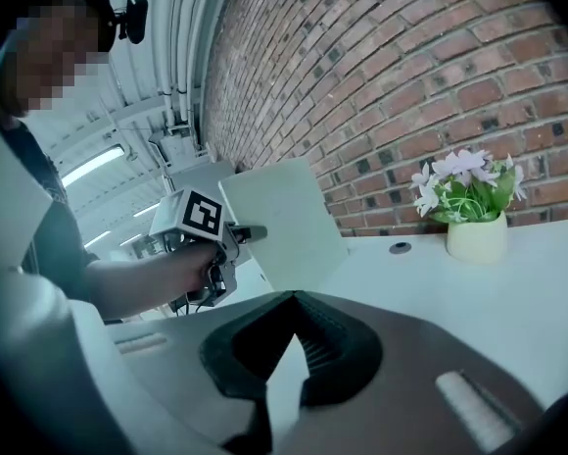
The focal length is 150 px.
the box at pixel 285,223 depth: 0.34 m
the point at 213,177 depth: 1.10 m
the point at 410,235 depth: 0.34 m
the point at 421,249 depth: 0.27 m
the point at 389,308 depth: 0.20 m
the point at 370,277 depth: 0.30 m
